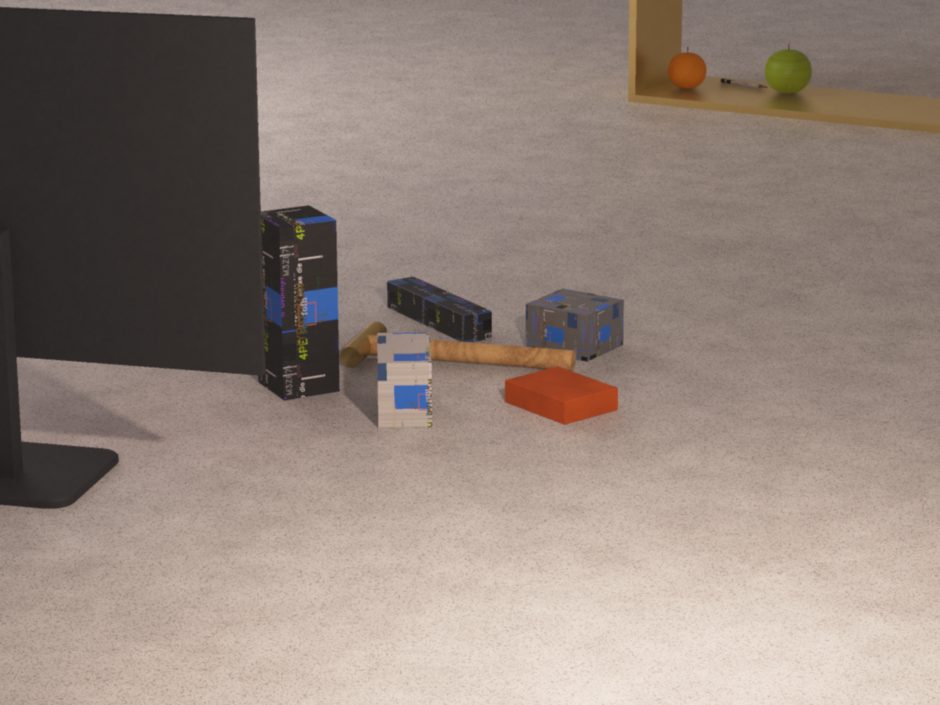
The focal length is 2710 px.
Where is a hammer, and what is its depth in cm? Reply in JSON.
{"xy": [464, 352], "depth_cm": 329.6}
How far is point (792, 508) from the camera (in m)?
2.830
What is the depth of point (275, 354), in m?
3.178
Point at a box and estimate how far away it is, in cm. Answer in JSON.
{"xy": [404, 380], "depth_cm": 306.2}
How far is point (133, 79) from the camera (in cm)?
275.8
